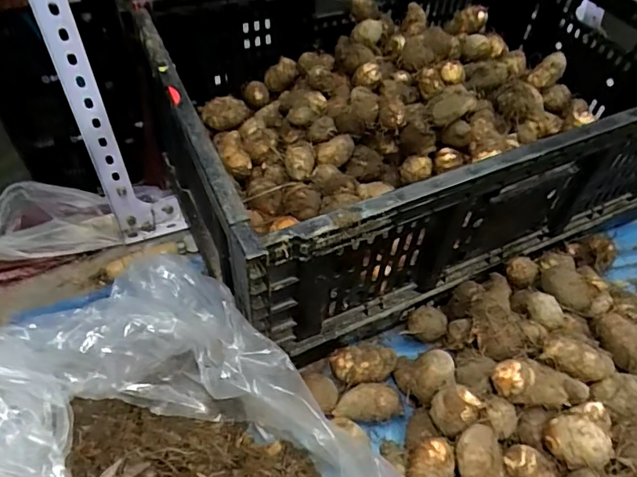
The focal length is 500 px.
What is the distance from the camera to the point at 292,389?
38.5 centimetres

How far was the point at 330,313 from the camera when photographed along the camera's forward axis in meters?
0.508

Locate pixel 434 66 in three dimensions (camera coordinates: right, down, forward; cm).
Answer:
(14.6, -21.6, 62.5)

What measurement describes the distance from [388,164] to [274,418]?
13.34 inches

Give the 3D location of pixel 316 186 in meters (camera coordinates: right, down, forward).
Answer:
(-0.003, -0.057, 0.552)

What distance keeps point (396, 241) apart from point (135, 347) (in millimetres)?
263

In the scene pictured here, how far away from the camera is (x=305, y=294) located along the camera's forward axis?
1.485ft

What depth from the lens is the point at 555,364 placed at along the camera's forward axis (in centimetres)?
44.8

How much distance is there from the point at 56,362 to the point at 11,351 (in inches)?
1.53

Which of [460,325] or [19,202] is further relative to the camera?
[19,202]

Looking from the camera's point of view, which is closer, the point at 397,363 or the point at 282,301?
the point at 282,301

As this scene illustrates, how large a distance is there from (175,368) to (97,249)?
27.4 centimetres

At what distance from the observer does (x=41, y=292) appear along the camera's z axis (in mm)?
623

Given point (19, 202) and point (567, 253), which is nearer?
point (567, 253)

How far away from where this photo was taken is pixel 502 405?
422mm

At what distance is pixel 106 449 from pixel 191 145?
0.281 meters

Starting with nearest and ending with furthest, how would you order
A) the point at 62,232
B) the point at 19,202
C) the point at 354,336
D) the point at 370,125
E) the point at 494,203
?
the point at 494,203
the point at 354,336
the point at 370,125
the point at 62,232
the point at 19,202

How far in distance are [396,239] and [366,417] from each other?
17.3cm

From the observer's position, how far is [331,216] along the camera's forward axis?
366 mm

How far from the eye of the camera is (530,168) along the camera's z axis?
0.432m

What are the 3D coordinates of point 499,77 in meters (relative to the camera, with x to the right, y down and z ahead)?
(0.220, -0.196, 0.605)

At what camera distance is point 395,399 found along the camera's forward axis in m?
0.477

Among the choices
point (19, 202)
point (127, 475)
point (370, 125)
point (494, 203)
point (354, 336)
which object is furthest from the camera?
point (19, 202)
